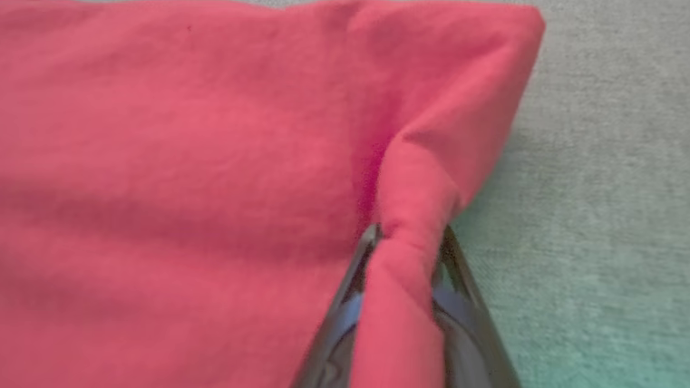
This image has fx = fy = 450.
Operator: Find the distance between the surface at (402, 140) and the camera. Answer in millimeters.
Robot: 96
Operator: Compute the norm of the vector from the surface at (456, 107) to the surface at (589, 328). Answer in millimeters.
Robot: 55
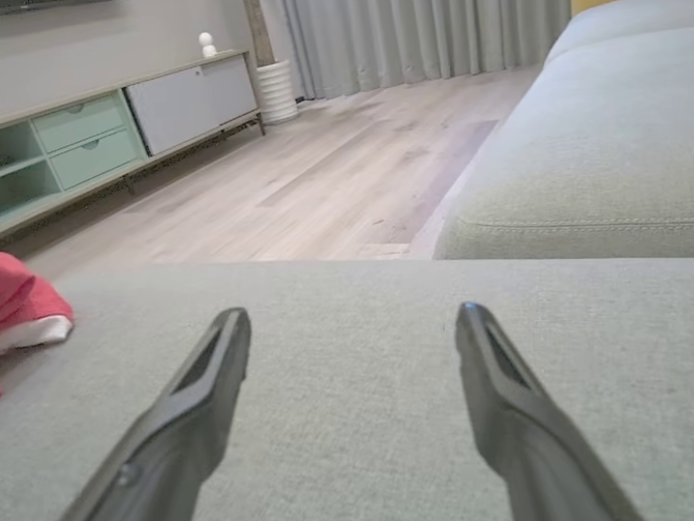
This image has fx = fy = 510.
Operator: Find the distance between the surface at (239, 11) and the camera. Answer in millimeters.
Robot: 3351
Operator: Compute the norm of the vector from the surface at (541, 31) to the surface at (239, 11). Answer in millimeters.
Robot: 1916
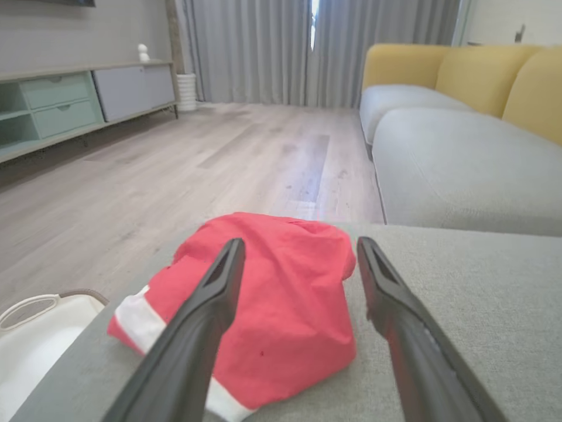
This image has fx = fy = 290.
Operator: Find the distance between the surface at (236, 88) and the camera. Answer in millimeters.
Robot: 3575
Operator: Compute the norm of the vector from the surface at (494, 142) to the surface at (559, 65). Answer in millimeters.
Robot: 566
